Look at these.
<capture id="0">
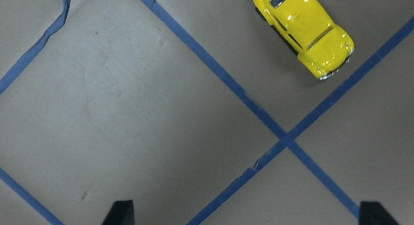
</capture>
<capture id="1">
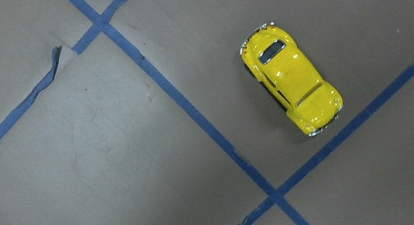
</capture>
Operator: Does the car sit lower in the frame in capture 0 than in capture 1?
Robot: No
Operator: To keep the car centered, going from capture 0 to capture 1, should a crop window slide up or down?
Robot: Down
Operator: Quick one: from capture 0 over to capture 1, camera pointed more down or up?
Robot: Up
